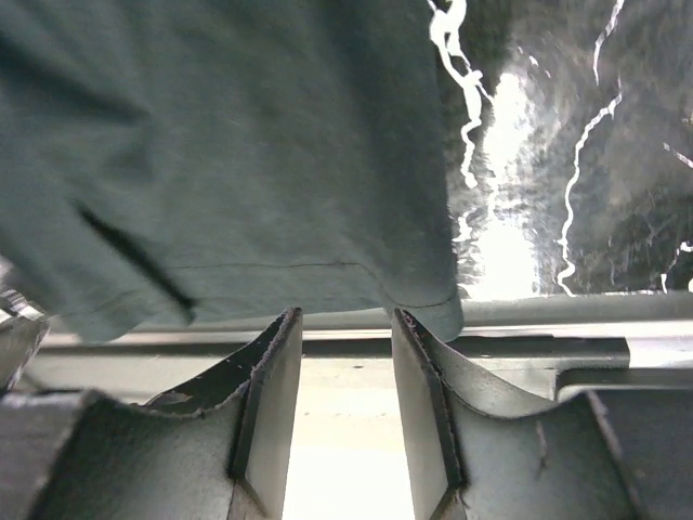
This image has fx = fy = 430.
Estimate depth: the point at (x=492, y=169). Approximately 15.3 centimetres.
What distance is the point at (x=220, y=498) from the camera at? Approximately 6.4 centimetres.
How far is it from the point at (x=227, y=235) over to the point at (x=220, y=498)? Approximately 14.9 centimetres.
